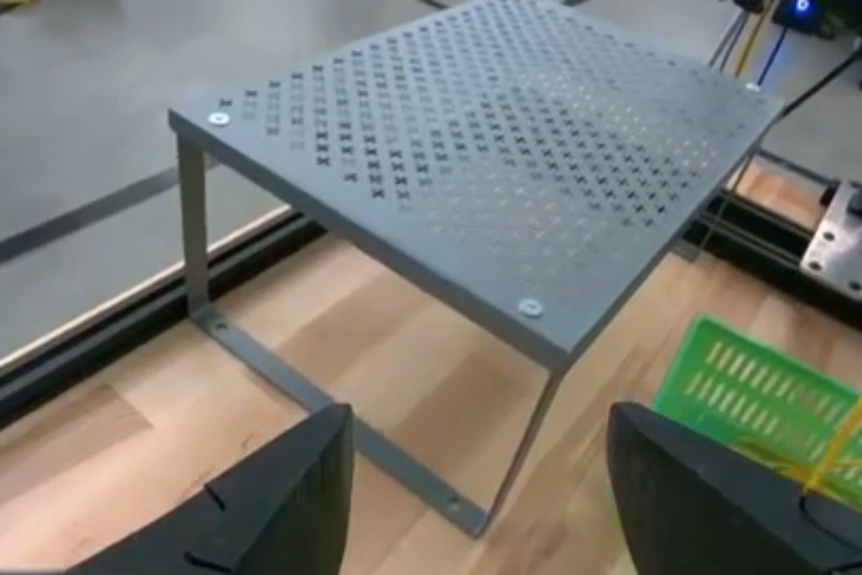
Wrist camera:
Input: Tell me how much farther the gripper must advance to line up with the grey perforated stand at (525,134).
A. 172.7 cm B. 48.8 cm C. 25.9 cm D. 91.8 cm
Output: C
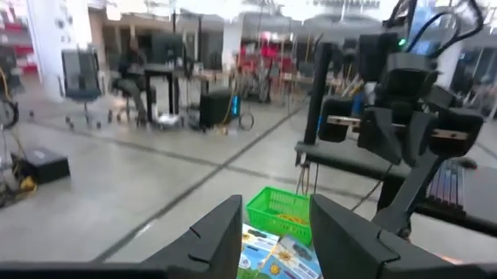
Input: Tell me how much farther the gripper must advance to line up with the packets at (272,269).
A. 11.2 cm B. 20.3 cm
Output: B
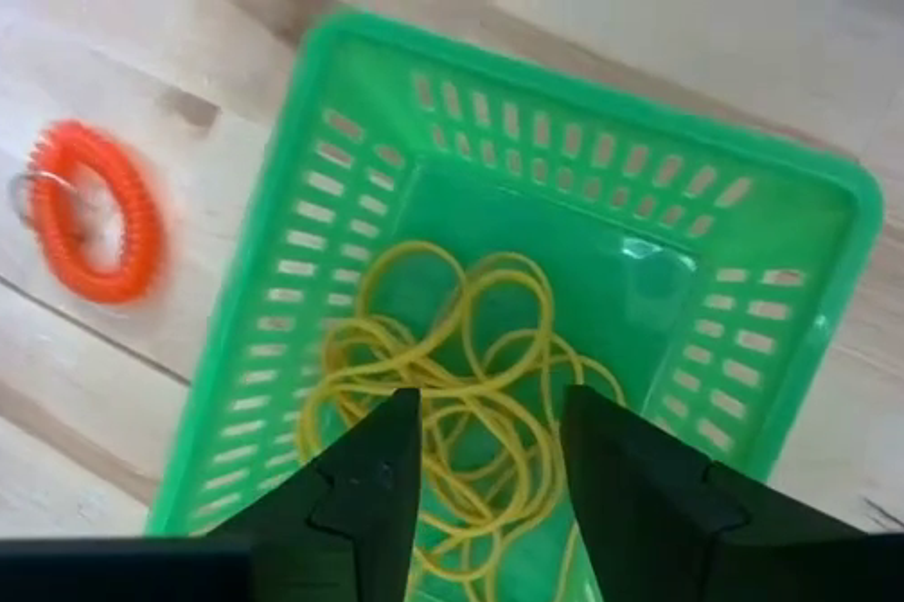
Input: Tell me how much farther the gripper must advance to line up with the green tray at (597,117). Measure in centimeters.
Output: 2.2 cm
